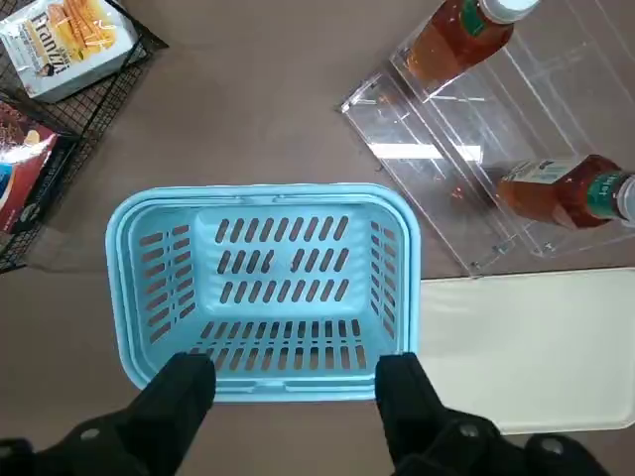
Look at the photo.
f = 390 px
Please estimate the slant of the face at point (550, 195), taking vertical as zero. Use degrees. 2°.
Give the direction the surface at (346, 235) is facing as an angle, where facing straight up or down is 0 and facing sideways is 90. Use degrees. 2°.
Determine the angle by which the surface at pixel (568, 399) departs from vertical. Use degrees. 90°.
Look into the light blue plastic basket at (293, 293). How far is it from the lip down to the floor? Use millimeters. 181 mm.
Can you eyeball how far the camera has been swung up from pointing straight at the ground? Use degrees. 9°.
